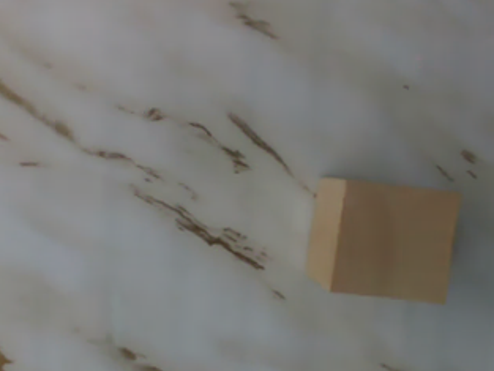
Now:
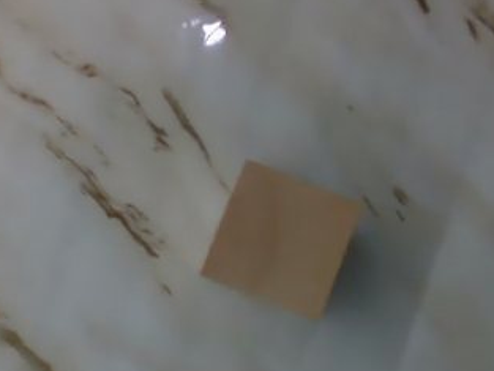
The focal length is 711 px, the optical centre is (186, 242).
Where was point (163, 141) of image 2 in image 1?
[241, 162]
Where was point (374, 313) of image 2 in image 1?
[466, 267]
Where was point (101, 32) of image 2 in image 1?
[157, 74]
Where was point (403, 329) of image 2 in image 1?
[493, 274]
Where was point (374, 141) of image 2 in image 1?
[434, 112]
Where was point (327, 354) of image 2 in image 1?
[432, 314]
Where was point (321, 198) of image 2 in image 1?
[420, 197]
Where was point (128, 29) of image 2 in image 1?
[182, 64]
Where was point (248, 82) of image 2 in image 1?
[306, 87]
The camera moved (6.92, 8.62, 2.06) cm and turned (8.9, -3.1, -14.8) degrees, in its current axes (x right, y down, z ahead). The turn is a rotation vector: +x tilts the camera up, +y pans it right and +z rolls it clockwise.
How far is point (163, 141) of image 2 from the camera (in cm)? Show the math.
Match in image 1: (241, 162)
Lens distortion: small
With the camera's turn undone = (241, 162) rotated by (-8.9, 3.1, 14.8) degrees = (284, 293)
Disparity in y = 293 − 141 = 152 px
Pixels from centre = 293 − 242 = 51 px
Depth = (focal length × move down − pixels from centre × move ahead) ÷ disparity = (711 × 8.62 − 51 × 2.06) ÷ 152 = (6128.82 − 105.06) ÷ 152 = 6023.76 ÷ 152 = 39.6 cm
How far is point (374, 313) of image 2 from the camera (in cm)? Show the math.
Match in image 1: (466, 267)
Lens distortion: small
With the camera's turn undone = (466, 267) rotated by (-8.9, 3.1, 14.8) degrees = (488, 460)
Disparity in y = 460 − 313 = 147 px
Pixels from centre = 460 − 242 = 218 px
Depth = (focal length × move down − pixels from centre × move ahead) ÷ disparity = (711 × 8.62 − 218 × 2.06) ÷ 147 = (6128.82 − 449.08) ÷ 147 = 5679.74 ÷ 147 = 38.6 cm
